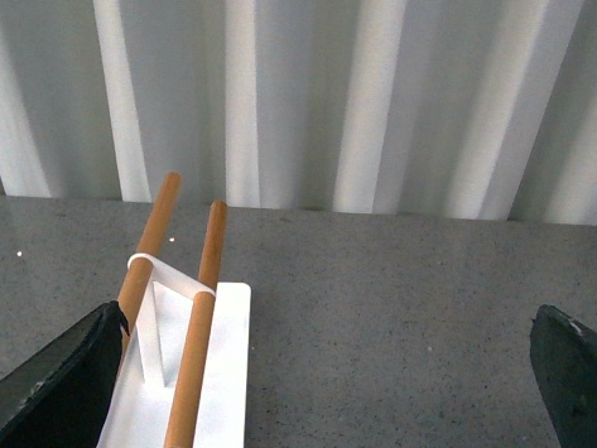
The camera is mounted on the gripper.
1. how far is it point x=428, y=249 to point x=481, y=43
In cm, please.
Around 24.4 cm.
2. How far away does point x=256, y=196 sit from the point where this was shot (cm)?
It's 65.1 cm away.
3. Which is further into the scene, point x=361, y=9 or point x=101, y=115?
That's point x=101, y=115.
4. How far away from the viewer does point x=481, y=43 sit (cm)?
Around 57.5 cm.
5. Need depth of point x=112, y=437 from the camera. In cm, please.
Point x=112, y=437 sits about 36.6 cm away.
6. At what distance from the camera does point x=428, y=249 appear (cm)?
Somewhere near 61.7 cm.
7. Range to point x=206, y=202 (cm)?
It's about 71.3 cm away.
